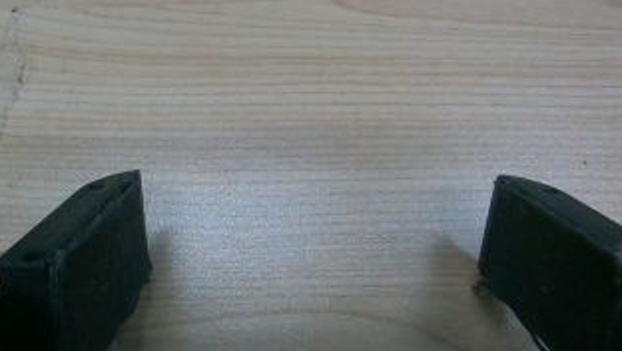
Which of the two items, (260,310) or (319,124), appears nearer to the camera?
(260,310)

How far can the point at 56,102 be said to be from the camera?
15.4 cm

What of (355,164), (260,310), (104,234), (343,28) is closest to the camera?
(104,234)

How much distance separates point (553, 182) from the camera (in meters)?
0.159

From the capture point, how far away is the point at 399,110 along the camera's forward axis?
16.5 centimetres

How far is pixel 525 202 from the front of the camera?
9.6 cm

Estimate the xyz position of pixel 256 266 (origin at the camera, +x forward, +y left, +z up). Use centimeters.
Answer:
(13.7, 1.8, -2.9)

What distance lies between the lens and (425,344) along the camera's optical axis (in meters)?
0.133

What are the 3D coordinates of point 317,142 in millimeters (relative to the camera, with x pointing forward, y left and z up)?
(157, -2, 12)

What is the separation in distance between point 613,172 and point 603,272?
105mm

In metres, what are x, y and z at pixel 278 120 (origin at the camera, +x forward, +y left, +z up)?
(0.159, 0.012, 0.020)

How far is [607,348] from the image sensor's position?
0.252 ft

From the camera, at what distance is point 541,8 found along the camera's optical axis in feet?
0.632

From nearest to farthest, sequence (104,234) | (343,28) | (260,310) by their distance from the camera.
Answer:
(104,234)
(260,310)
(343,28)

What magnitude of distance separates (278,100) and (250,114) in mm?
12

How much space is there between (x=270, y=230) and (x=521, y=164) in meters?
0.093

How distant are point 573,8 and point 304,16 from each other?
0.377 feet

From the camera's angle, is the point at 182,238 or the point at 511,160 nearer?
the point at 182,238

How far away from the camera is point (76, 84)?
157 mm

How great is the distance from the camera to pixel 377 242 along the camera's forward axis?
0.144 m

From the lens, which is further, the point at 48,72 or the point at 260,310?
the point at 48,72

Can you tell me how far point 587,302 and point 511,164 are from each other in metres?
0.087
